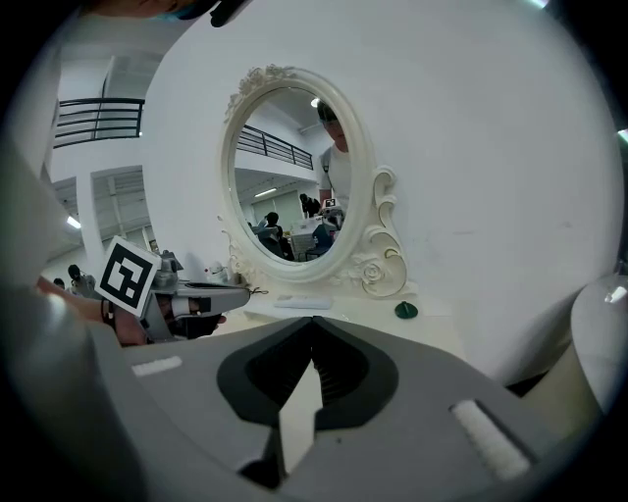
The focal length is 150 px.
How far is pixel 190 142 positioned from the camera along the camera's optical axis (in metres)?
0.510

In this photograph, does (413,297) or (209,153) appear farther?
(209,153)

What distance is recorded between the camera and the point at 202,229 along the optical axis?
653 millimetres

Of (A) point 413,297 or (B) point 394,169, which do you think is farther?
(A) point 413,297

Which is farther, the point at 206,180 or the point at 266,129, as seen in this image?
the point at 266,129

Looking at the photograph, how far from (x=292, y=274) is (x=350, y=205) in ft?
0.898

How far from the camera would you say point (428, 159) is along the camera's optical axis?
9.79 inches

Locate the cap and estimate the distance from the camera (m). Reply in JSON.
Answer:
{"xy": [406, 311], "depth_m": 0.300}

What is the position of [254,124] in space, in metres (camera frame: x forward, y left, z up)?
(3.287, 1.624, 3.427)

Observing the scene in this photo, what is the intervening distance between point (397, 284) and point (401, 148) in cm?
32.2

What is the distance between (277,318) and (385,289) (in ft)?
1.023

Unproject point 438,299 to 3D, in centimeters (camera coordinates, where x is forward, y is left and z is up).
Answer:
(33.3, -35.2, -14.9)

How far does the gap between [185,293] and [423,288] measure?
499 millimetres

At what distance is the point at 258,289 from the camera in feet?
1.866

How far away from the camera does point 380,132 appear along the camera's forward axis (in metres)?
0.268

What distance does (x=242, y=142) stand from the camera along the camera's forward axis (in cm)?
317.5

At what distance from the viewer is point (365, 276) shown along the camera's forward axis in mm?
353

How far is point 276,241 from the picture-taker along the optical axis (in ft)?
4.730
